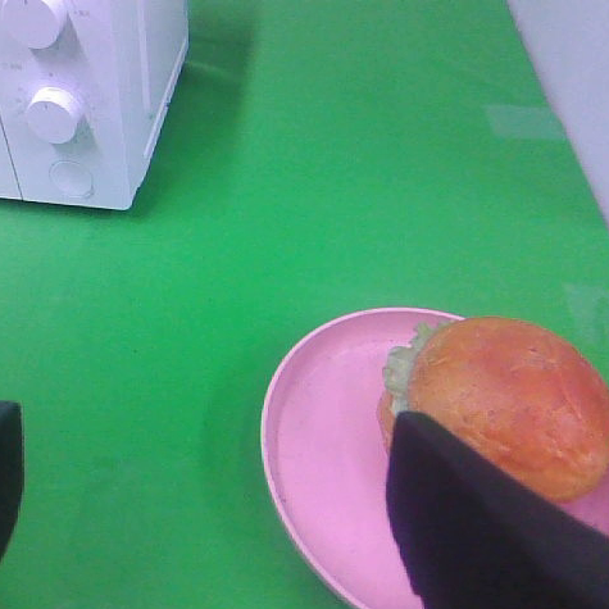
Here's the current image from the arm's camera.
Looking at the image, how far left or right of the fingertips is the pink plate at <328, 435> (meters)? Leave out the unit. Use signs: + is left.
-0.077
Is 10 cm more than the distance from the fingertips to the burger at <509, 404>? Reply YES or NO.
NO
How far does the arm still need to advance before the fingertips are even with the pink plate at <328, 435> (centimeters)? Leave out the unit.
24.0
